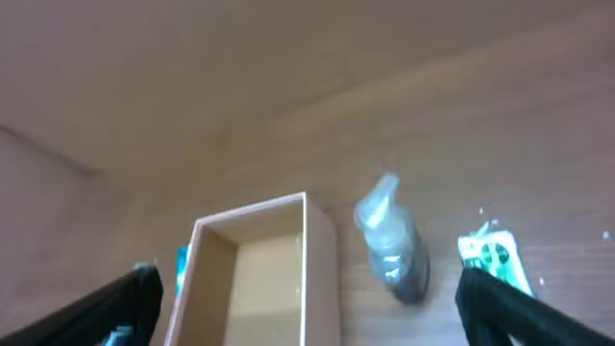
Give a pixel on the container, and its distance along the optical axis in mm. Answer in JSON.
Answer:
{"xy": [305, 260], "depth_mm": 346}

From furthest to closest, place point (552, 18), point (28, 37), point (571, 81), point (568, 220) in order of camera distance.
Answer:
point (28, 37) > point (552, 18) > point (571, 81) > point (568, 220)

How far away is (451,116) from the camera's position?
1.648ft

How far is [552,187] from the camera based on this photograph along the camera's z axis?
14.71 inches

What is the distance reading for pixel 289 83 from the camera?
65.8 centimetres

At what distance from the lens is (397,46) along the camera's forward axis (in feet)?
1.882

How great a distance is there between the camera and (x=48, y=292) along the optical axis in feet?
2.455

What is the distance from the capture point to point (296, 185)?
574 millimetres

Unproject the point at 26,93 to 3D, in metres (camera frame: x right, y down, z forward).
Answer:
(-0.676, -0.190, 0.750)

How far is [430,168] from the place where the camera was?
1.528 feet

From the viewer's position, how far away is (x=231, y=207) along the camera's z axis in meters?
0.620

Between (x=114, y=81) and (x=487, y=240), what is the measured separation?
0.778 m

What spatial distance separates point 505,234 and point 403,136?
21.9 centimetres

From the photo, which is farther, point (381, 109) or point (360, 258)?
point (381, 109)

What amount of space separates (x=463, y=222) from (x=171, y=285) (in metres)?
0.504

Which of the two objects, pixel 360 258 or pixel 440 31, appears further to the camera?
pixel 440 31

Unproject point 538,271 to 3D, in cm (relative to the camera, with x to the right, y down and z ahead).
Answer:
(25.3, 10.8, 33.3)

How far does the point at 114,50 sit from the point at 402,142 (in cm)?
59.8
